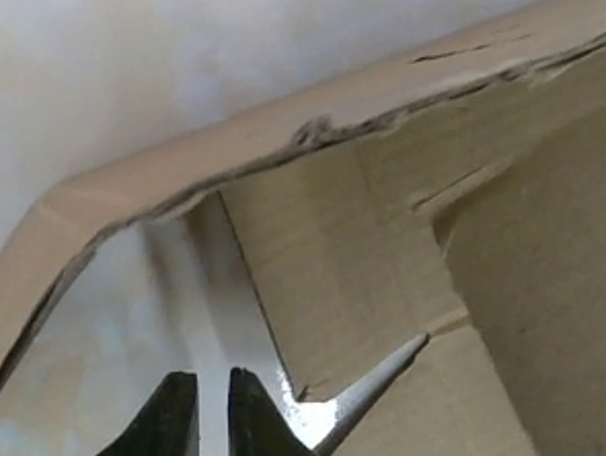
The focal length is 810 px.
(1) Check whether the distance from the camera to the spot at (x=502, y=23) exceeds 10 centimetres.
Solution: yes
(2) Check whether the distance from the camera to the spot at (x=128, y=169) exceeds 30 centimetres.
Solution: no
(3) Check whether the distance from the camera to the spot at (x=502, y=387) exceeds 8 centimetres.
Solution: yes
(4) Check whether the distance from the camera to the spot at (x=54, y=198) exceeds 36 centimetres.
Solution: no
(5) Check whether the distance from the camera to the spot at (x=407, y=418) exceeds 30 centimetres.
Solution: no
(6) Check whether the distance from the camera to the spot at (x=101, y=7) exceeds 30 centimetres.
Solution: no
